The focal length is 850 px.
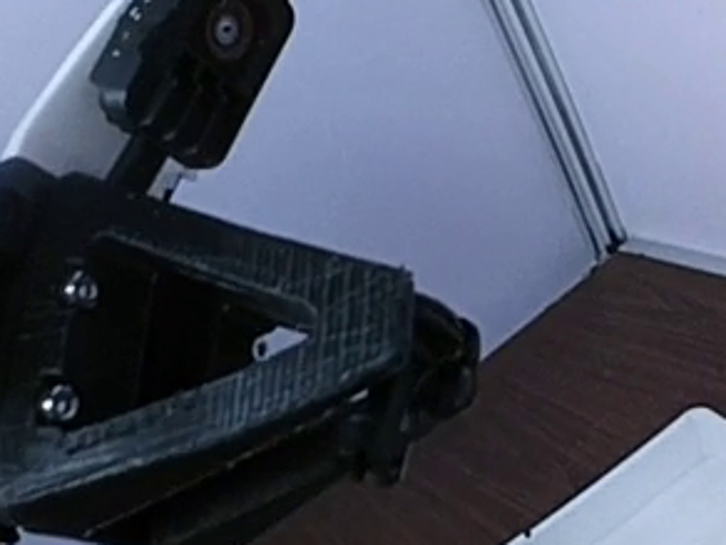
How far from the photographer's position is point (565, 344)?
2.305 ft

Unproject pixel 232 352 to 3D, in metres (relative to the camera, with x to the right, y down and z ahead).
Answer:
(-0.027, 0.016, 0.173)

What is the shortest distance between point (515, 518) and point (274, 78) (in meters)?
0.393

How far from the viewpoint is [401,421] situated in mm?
127

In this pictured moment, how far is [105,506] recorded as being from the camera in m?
0.136

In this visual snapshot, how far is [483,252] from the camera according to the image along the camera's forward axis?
796 mm

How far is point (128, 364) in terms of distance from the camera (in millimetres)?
154

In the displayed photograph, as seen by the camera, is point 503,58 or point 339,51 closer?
point 339,51

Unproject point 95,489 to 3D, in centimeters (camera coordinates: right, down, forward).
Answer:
(-4.4, 3.6, 13.2)

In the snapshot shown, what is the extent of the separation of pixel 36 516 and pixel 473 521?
1.555 feet

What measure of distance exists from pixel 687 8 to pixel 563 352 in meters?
0.296

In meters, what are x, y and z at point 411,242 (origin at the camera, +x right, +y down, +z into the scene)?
(0.044, -0.027, 0.762)

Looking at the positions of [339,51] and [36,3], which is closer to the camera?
[36,3]

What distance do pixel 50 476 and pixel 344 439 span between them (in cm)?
5.0

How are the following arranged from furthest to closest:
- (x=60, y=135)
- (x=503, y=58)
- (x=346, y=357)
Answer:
1. (x=503, y=58)
2. (x=60, y=135)
3. (x=346, y=357)

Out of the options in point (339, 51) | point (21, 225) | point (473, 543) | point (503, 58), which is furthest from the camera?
point (503, 58)

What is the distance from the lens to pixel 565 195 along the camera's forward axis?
82.5 cm

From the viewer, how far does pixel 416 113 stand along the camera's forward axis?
0.740 metres

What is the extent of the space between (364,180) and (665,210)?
0.282 meters

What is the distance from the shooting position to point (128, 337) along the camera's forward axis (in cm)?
15.5

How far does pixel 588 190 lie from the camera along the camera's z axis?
2.682 ft

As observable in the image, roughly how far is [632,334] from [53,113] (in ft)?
1.848

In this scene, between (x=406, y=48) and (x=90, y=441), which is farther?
(x=406, y=48)
